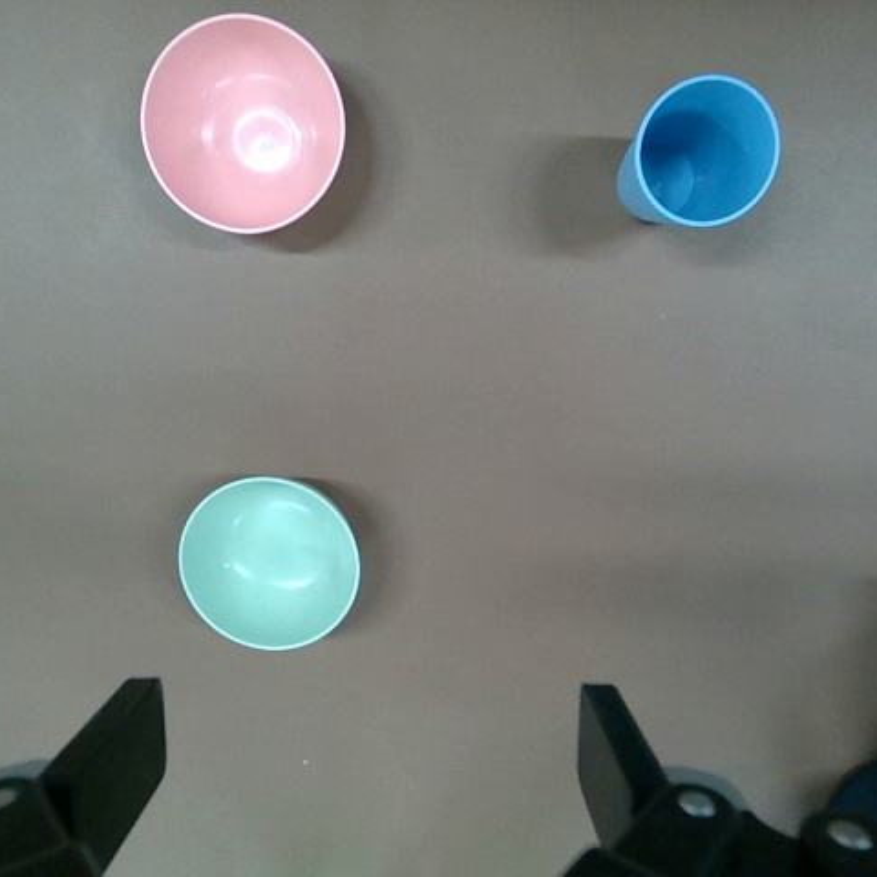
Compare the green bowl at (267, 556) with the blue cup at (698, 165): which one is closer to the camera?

the blue cup

